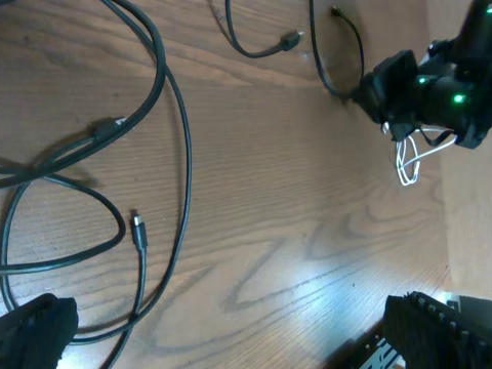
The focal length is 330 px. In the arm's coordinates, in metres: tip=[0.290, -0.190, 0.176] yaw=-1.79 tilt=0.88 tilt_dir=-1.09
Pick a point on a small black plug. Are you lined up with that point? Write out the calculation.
Small black plug: pixel (291, 39)
Where the gripper would land if it went straight down: (43, 245)
Gap right in the picture ~ 0.262 m
Gap up in the picture ~ 0.237 m
Picture right, in the arm's axes = (cos(yaw), sin(yaw)) = (cos(-1.79), sin(-1.79)) = (-0.217, -0.976)
Picture up, in the arm's axes = (-sin(yaw), cos(yaw)) = (0.976, -0.217)
Move = gap right * picture right + gap up * picture up = 0.262 * (-0.217, -0.976) + 0.237 * (0.976, -0.217) = (0.174, -0.307) m
New position = tip + move = (0.290, -0.190) + (0.174, -0.307) = (0.464, -0.497) m
Distance to move = sqrt(0.174**2 + (-0.307)**2) = 0.353 m
Lined up (within 0.02 m)? 0.353 >= 0.02, so no
